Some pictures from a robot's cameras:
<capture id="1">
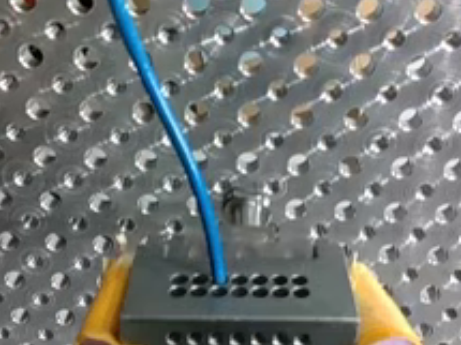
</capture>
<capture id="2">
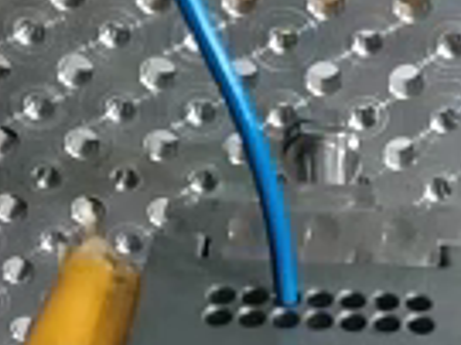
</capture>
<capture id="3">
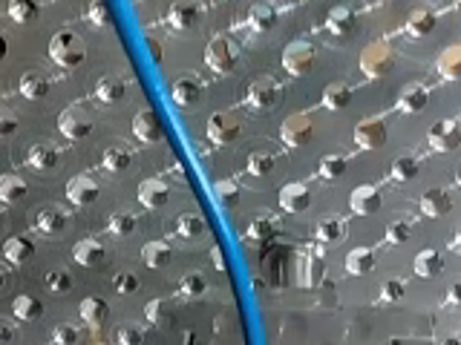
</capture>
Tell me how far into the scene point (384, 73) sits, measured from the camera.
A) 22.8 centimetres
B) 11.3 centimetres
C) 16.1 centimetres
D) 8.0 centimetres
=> A) 22.8 centimetres
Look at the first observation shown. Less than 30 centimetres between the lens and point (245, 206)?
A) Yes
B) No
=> A) Yes
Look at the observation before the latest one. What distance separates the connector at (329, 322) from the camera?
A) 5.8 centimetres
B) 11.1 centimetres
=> B) 11.1 centimetres
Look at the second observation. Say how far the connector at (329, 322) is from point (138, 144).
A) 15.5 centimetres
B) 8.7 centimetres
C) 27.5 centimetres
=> A) 15.5 centimetres
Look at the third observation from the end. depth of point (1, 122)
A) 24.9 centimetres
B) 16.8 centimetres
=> A) 24.9 centimetres
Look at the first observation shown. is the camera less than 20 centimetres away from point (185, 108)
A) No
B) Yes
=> A) No
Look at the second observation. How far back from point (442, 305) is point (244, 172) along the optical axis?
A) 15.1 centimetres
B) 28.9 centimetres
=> A) 15.1 centimetres
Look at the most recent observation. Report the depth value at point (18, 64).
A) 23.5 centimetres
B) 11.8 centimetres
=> A) 23.5 centimetres
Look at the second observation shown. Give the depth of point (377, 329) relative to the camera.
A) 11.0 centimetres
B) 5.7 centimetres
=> A) 11.0 centimetres
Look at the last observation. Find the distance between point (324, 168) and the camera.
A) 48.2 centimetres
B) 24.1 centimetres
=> B) 24.1 centimetres
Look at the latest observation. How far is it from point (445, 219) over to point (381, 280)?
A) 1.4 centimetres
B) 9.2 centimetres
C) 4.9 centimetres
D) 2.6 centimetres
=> D) 2.6 centimetres
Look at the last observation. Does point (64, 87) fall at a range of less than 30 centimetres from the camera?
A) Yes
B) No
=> A) Yes
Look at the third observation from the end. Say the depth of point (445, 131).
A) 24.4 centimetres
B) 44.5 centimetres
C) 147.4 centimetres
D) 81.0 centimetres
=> A) 24.4 centimetres
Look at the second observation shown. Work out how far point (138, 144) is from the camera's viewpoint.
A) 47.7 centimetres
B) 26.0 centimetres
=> B) 26.0 centimetres
